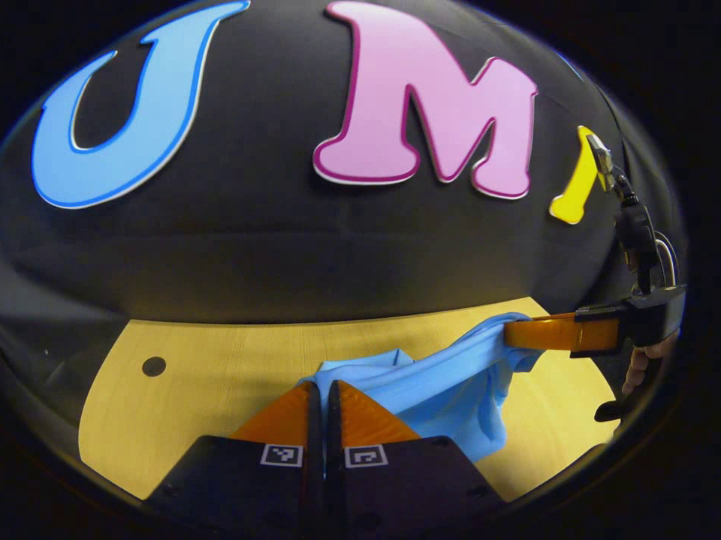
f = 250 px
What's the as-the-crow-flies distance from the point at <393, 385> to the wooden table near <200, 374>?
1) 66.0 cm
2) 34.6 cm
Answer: 2)
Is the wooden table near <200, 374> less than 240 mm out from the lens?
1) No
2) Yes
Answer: 1)
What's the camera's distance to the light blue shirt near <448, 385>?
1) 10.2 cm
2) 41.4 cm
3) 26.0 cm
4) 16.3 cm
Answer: 4)
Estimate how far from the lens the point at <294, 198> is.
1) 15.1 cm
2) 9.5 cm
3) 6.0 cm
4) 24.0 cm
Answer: 4)
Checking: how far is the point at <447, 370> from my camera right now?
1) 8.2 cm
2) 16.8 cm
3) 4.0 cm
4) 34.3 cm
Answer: 2)
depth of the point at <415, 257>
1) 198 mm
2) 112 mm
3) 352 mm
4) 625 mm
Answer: 3)
